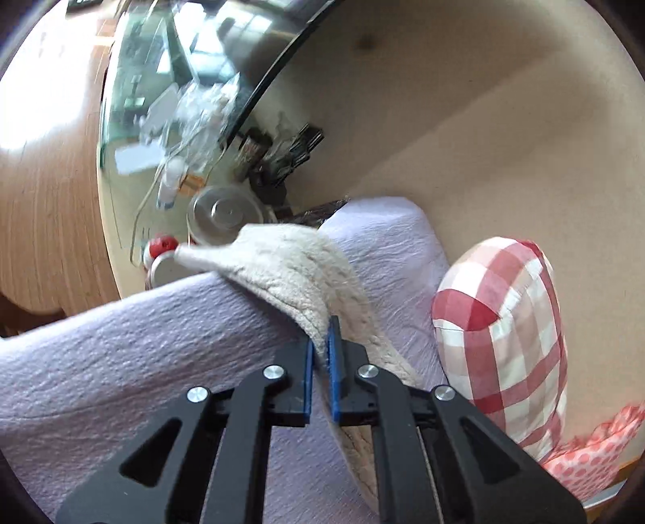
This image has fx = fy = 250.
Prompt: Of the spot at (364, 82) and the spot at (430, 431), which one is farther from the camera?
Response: The spot at (364, 82).

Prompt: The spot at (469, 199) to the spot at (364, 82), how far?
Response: About 26.4 cm.

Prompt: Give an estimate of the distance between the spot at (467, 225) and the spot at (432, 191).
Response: About 7.7 cm.

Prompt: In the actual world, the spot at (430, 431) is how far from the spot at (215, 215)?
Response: About 39.9 cm.

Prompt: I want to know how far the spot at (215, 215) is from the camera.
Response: About 37.5 cm.

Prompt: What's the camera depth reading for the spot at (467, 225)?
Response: About 33.3 cm.

